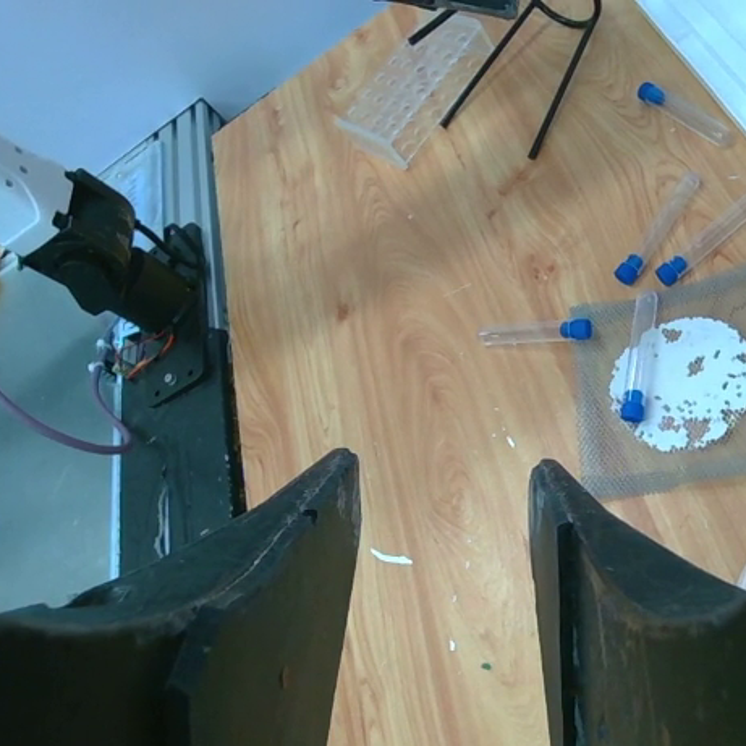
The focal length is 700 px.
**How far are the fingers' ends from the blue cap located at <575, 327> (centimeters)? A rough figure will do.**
It measures 29 centimeters.

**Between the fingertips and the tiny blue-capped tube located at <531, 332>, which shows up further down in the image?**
The fingertips are further down in the image.

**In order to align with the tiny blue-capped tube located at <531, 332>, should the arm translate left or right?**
Confirmed: right.

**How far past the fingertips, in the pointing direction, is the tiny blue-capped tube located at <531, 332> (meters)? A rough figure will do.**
0.24 meters from the fingertips.

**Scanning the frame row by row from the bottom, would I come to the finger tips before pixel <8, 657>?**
No.

